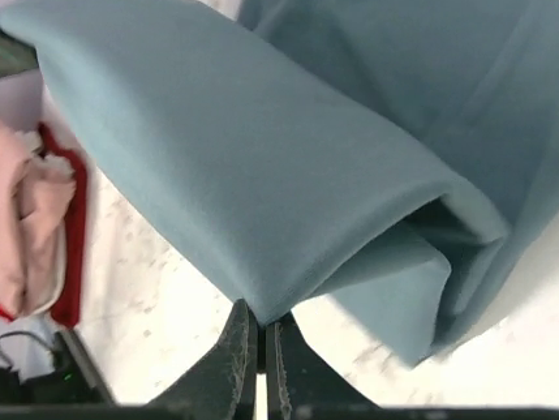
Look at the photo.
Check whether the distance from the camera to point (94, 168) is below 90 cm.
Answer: yep
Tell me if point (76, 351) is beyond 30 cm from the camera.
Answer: yep
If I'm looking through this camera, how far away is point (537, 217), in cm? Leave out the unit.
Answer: 21.2
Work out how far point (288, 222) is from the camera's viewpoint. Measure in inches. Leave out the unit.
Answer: 5.7
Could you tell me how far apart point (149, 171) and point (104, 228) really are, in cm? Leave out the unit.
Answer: 45.2
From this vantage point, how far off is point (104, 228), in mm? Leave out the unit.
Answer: 602
